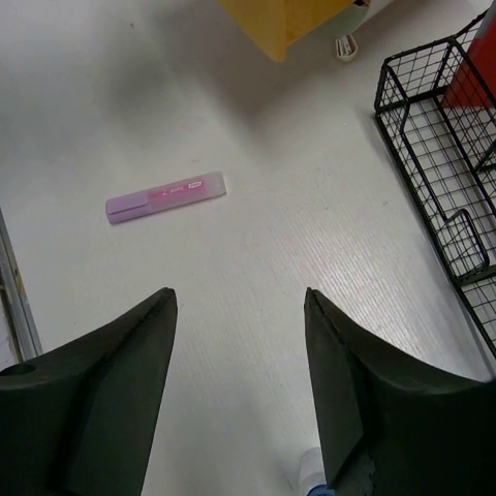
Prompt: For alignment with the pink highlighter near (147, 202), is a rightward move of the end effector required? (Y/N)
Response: N

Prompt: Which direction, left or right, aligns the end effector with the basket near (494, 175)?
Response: right

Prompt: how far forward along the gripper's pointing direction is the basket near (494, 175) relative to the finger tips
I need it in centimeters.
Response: about 20.4 centimeters

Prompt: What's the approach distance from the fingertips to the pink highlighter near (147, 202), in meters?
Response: about 0.198 meters

